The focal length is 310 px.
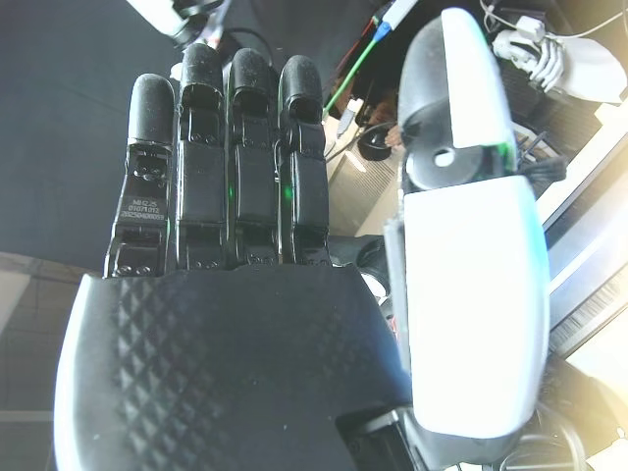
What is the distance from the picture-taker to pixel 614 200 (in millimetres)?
335

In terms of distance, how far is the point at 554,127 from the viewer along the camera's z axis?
4.621 ft

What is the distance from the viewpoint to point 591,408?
311 mm

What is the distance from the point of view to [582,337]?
33.5 centimetres

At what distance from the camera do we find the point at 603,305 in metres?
0.33

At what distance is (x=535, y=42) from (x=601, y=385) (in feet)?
2.70

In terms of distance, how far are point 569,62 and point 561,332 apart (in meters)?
0.84

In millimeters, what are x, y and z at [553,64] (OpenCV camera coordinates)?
(607, -481, 755)

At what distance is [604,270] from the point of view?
33.1 centimetres

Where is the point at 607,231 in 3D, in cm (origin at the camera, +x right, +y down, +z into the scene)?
(33.0, -2.5, 33.6)

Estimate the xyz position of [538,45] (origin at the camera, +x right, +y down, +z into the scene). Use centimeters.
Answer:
(56.2, -52.3, 74.8)

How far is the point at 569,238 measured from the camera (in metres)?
0.36

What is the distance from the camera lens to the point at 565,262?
0.36 metres

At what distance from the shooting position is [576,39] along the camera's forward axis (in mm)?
719
